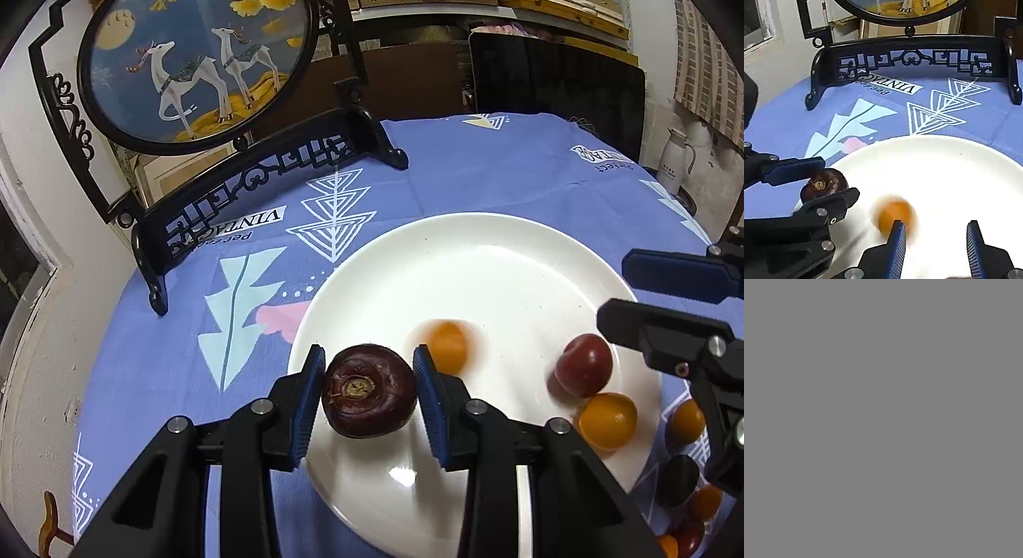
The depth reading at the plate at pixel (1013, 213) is 214 mm.
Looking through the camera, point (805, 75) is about 1409 mm away.
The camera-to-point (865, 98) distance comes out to 449 mm.
